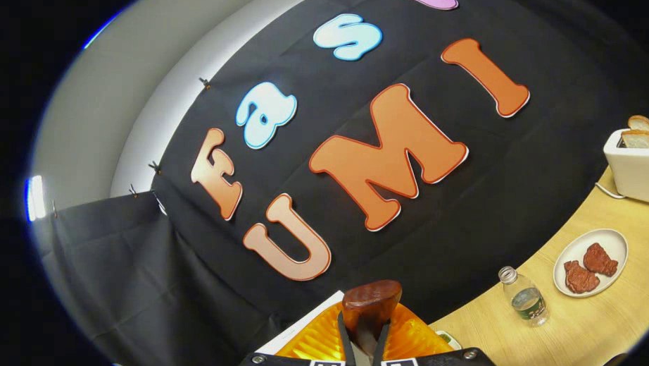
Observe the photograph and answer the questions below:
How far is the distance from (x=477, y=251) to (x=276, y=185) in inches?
25.49

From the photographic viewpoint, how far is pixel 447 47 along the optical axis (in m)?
0.486

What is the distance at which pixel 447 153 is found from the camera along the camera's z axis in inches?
20.49

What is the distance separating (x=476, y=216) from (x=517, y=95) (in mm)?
432

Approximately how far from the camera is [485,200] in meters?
0.495

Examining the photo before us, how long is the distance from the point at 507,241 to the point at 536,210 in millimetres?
141

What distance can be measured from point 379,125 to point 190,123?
2.640 feet

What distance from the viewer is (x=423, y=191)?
552 mm

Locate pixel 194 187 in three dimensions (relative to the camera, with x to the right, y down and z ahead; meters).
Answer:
(-0.553, 0.010, 0.844)

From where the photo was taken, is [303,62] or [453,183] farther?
[303,62]

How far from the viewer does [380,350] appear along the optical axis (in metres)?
0.066

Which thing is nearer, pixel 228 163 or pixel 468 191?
pixel 468 191

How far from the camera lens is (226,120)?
773mm

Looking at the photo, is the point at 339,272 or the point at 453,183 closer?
the point at 453,183

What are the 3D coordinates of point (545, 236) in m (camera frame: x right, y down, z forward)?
(0.663, 0.176, 0.419)

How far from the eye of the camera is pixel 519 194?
45.6 centimetres

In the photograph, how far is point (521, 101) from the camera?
16.72 inches
